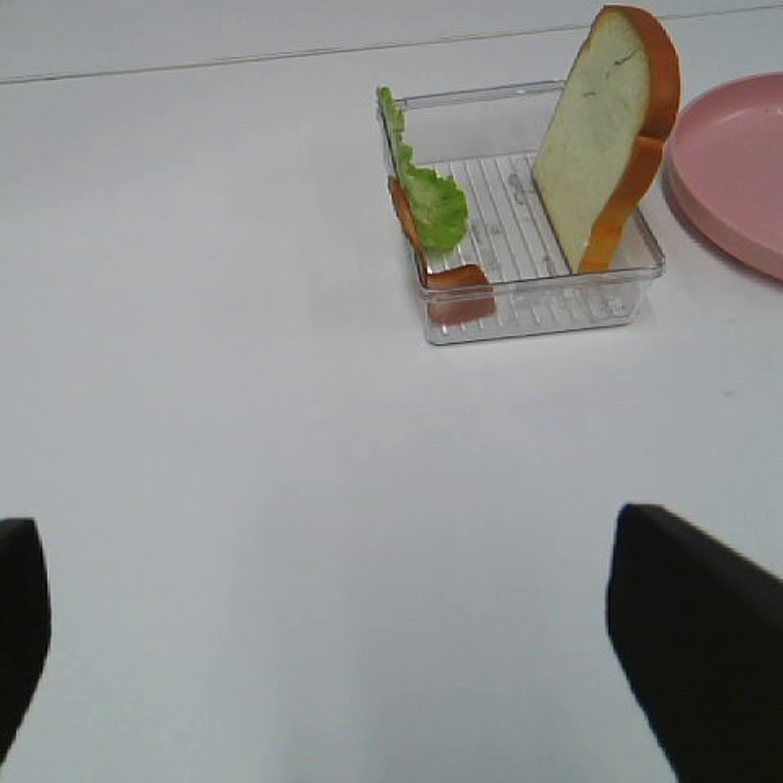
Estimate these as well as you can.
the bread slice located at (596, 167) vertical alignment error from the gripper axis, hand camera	1 centimeter up
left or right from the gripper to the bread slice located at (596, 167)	right
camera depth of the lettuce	49 centimeters
